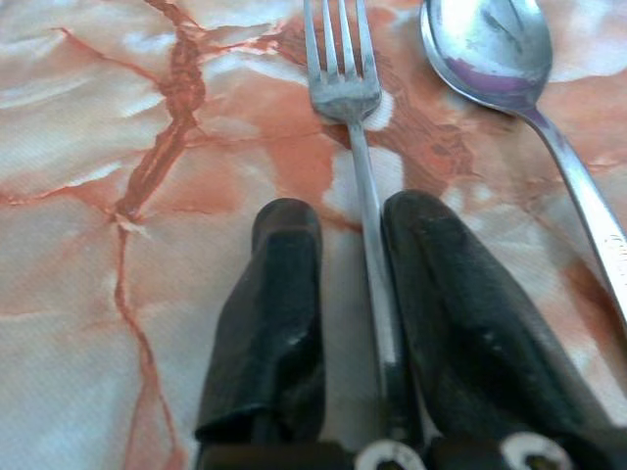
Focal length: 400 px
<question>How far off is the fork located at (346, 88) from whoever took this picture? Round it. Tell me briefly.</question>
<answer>About 13 centimeters.</answer>
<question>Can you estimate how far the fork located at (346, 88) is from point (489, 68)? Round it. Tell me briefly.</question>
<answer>Approximately 5 centimeters.</answer>
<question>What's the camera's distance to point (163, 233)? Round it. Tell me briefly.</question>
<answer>Somewhere near 11 centimeters.</answer>
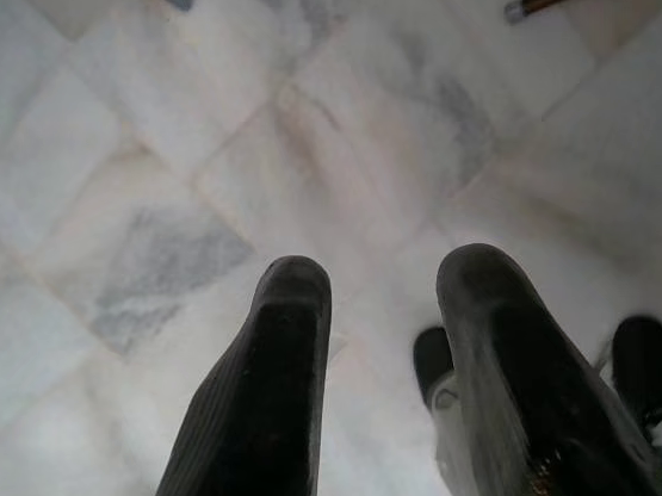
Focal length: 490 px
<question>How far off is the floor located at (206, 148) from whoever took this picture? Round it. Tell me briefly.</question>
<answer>About 70 centimeters.</answer>
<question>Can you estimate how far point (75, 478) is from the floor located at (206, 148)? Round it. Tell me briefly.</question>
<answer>Approximately 50 centimeters.</answer>
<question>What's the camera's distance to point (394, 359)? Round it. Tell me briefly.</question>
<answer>Somewhere near 65 centimeters.</answer>
